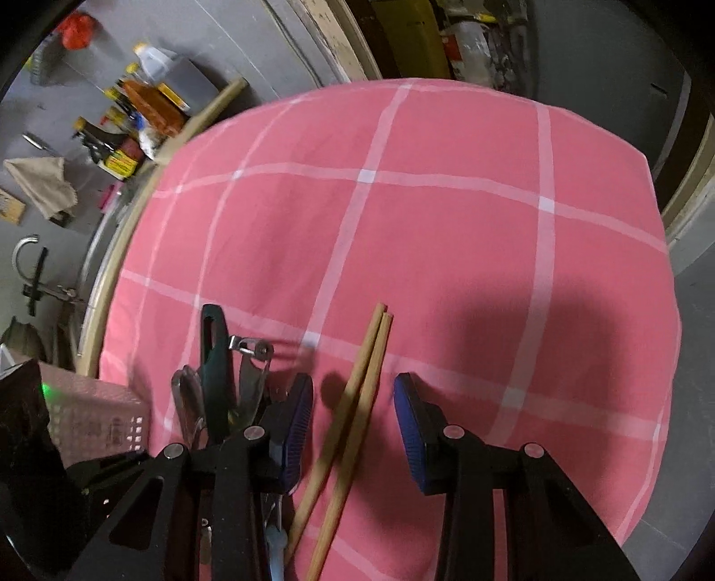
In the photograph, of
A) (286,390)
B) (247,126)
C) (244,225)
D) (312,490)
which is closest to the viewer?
(312,490)

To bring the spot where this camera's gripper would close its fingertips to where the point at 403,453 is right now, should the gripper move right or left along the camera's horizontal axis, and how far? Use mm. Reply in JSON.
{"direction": "right", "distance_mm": 22}

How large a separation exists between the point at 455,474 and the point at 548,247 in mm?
111

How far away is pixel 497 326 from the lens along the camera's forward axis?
0.356 ft

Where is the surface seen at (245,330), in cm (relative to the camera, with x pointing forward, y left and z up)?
(15.9, 6.6, -1.1)

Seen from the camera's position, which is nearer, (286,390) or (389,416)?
(389,416)

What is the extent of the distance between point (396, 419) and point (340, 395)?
0.099ft

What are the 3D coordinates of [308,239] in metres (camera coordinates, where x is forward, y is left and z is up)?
(0.157, 0.027, 0.043)

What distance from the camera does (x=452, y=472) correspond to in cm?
6.5

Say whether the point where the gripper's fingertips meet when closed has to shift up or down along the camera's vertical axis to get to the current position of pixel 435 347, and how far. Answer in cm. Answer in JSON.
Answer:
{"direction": "up", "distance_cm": 2.0}

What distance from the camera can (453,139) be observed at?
0.138 metres

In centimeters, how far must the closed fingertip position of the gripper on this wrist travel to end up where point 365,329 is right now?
2.9

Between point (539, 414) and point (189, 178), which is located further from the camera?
point (189, 178)

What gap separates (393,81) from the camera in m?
0.170

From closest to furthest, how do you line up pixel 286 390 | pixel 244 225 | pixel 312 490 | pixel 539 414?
pixel 539 414, pixel 312 490, pixel 286 390, pixel 244 225

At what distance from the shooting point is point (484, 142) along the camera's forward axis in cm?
13.1

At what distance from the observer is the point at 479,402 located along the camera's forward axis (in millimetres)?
103

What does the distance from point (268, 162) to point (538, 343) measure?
20.5 cm

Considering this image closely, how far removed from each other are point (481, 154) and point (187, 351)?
9.50 inches

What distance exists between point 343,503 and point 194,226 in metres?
0.230

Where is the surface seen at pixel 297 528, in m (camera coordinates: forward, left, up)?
(0.115, 0.031, -0.121)

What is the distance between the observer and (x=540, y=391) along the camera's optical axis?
94mm

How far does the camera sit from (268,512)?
119mm

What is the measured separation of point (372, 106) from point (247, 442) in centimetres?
22.1

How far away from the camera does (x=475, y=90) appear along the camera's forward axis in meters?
0.141

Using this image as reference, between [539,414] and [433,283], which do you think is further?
[433,283]

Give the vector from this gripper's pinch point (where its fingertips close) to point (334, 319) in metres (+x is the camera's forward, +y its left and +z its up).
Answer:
(0.013, 0.010, 0.032)
